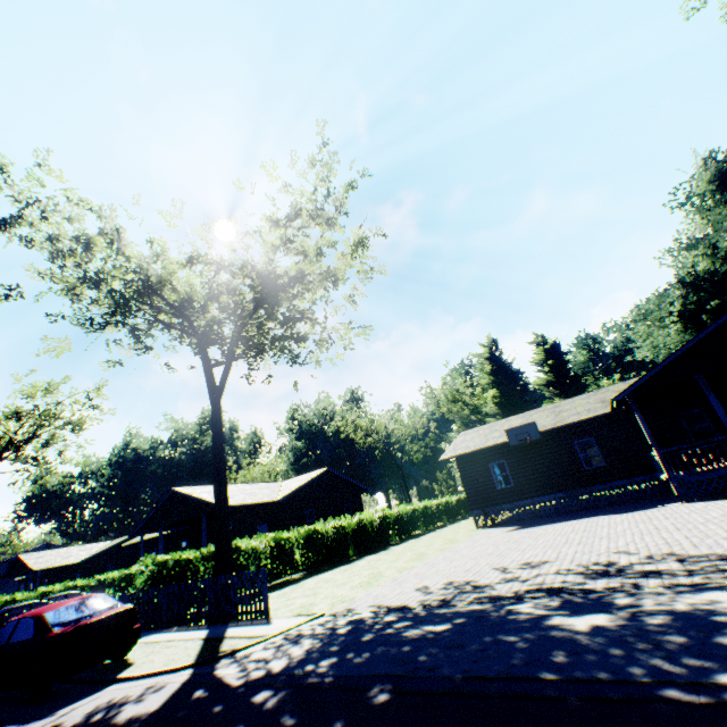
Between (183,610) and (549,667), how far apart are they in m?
12.1

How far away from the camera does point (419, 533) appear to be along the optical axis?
3012 cm

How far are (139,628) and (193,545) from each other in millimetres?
26346

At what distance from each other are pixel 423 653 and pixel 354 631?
2272 millimetres

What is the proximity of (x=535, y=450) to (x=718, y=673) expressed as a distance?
19887mm

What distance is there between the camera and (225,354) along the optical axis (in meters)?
15.7

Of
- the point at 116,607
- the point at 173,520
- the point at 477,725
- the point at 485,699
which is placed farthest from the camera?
the point at 173,520

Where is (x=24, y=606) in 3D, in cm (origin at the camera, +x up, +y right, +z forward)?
(-1489, -2081, 2231)

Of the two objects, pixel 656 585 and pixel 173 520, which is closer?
pixel 656 585

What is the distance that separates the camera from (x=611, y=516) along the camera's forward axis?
49.4ft

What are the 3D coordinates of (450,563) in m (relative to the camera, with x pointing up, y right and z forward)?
(-6.85, 2.97, 12.41)

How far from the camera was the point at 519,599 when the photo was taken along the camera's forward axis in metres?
6.89

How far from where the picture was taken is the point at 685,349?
48.2ft

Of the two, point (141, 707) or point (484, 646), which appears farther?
point (141, 707)

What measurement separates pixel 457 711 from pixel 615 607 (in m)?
3.25

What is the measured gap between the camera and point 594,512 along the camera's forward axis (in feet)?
57.4

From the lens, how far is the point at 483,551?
13484 millimetres

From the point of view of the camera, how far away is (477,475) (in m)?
23.3

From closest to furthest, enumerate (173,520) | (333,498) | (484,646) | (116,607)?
(484,646) < (116,607) < (173,520) < (333,498)

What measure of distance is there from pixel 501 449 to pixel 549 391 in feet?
136

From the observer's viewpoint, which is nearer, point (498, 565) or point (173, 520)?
point (498, 565)

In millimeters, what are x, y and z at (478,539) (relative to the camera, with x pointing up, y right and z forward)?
(-8442, 5546, 17484)

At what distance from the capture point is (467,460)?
23.8 meters
